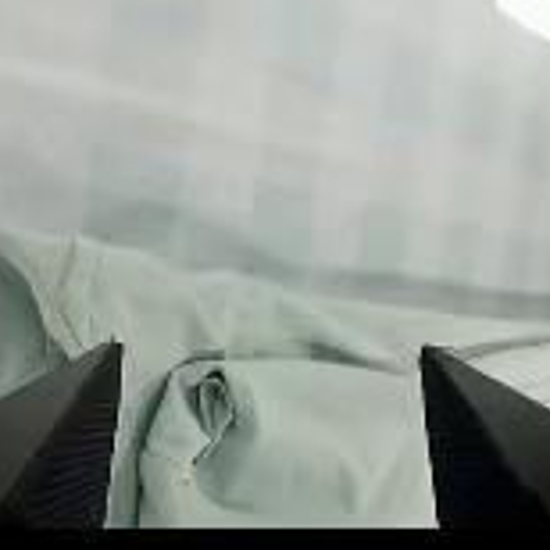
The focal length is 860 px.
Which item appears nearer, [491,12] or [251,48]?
[251,48]

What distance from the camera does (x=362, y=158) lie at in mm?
375

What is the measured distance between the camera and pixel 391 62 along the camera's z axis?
382mm

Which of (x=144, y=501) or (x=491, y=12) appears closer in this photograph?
(x=144, y=501)

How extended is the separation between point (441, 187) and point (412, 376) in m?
0.10

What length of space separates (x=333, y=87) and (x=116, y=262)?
0.424 ft

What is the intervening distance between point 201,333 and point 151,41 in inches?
4.14

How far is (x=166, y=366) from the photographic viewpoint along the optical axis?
0.30m

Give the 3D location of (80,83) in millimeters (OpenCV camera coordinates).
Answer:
(-58, -57, 256)

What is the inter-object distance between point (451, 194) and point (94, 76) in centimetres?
23.3

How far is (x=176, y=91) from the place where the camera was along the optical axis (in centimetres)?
28.6

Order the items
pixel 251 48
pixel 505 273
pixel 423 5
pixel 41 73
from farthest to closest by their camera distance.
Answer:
pixel 505 273 > pixel 423 5 > pixel 251 48 > pixel 41 73

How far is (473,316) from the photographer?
18.69 inches

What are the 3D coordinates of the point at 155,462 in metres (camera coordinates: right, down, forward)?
(-0.041, 0.064, 0.295)

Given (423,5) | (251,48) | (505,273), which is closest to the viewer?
(251,48)

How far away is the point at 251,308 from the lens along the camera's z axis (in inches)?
13.09

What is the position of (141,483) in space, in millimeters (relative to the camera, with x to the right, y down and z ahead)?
(-46, 71, 296)

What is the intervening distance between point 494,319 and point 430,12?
185 mm

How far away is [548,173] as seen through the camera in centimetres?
53.1

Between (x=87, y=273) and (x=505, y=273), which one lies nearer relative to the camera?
(x=87, y=273)

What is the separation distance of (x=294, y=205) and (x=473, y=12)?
0.17 metres

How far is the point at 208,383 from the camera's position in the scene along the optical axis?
30.9cm

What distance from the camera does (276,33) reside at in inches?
12.61
